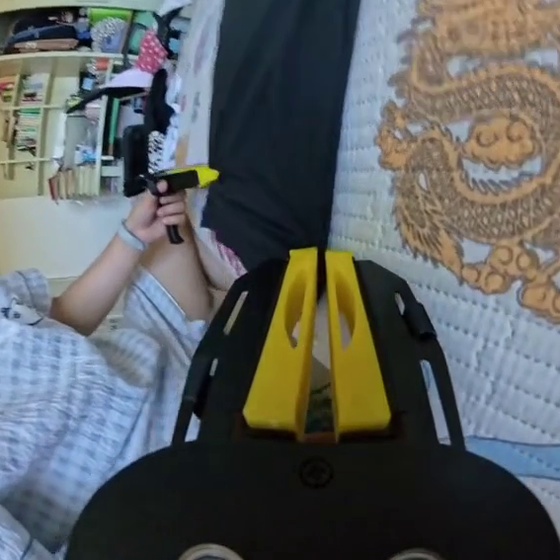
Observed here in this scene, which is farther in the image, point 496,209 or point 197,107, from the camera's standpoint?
point 197,107

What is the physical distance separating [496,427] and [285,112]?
0.235m

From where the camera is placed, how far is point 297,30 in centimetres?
16.3

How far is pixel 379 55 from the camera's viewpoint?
0.113m

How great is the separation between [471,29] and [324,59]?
0.103 meters

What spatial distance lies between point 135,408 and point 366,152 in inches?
14.50

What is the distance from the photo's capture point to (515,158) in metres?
0.071

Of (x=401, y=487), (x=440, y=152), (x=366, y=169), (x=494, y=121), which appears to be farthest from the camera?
(x=366, y=169)

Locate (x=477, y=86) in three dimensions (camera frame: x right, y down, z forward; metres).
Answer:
(0.077, -0.078, 0.075)

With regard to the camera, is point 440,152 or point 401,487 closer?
point 401,487

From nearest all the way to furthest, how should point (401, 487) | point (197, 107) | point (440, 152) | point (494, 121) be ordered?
point (401, 487)
point (494, 121)
point (440, 152)
point (197, 107)

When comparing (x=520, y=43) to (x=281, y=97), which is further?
(x=281, y=97)

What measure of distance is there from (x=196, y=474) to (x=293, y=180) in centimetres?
18.4

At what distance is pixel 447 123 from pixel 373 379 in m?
0.106

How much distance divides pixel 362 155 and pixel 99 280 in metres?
0.497

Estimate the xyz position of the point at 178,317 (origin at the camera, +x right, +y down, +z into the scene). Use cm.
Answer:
(-18.7, 6.9, 49.4)

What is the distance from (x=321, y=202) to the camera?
170 millimetres

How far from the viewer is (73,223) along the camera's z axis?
240.4 centimetres

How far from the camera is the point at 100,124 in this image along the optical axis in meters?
1.855

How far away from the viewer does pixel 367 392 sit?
0.212ft

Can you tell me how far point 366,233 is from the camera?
0.144 metres

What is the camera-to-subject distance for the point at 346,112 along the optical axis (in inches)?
5.67

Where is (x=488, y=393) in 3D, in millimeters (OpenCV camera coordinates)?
(84, 49, 88)
